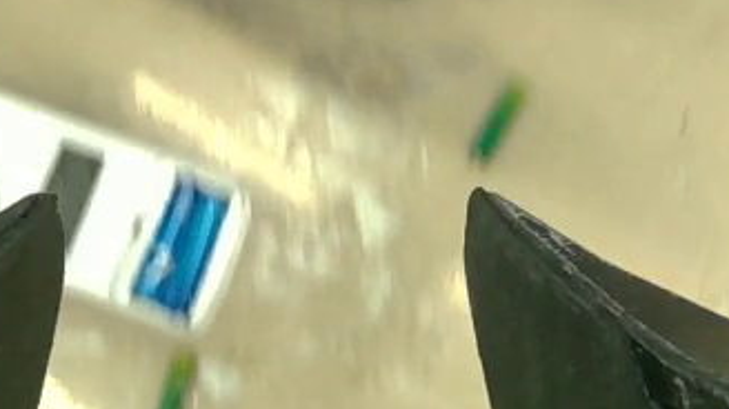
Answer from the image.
is the green battery at (178, 381) left of the jaws
A) Yes
B) No
A)
Distance the end effector must still advance to draw level with the green battery at (178, 381)?
A) 5.1 inches
B) 3.0 inches
B)
